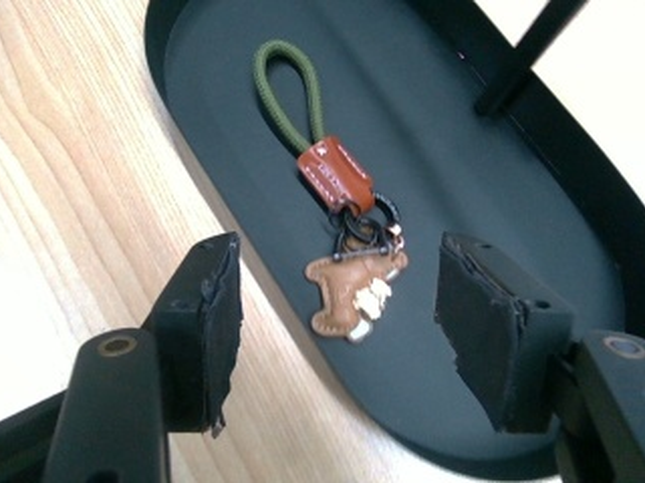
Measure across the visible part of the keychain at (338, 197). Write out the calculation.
True size ≈ 14.5 cm
Edges: (305, 55), (369, 330)
Size in pixels = sqrt((369 - 305)^2 + (330 - 55)^2) = 282 px
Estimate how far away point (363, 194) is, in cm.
20.7
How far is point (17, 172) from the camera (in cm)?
21.8
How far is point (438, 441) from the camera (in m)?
0.192
